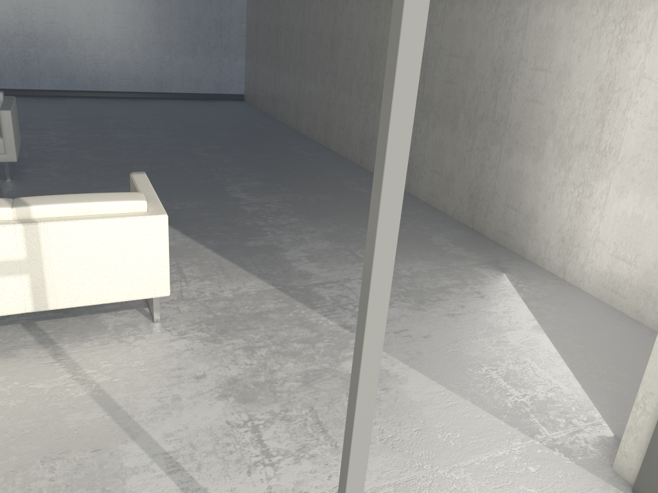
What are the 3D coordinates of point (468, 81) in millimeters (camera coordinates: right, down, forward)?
(1130, -1338, 4608)

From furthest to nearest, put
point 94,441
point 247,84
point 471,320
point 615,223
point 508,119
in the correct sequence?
point 247,84
point 508,119
point 615,223
point 471,320
point 94,441

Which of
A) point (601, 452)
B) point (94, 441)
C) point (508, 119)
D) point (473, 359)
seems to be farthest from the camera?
point (508, 119)

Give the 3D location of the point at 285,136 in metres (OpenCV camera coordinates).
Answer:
(-0.58, -1.47, 7.61)

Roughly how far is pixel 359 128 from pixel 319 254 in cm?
282

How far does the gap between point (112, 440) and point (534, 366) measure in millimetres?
1970

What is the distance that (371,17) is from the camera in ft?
19.4

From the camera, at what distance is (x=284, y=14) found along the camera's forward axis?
8.10m

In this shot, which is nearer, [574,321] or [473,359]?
[473,359]

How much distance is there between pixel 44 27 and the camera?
8.60 meters

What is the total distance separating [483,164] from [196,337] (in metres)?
2.77

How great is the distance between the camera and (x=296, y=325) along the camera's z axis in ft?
9.94

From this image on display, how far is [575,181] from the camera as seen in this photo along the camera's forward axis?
3.73 metres

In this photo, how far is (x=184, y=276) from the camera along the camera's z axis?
3454 mm

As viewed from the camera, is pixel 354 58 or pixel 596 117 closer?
pixel 596 117

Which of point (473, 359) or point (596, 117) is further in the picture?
point (596, 117)

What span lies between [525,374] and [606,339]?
28.0 inches

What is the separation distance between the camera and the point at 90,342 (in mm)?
2722

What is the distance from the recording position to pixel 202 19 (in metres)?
9.47

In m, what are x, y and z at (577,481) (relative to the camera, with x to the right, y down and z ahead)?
(0.93, 0.88, 2.13)

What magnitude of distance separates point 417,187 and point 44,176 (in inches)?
134

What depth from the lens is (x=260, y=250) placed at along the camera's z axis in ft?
12.9

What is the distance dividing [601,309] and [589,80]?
1429mm
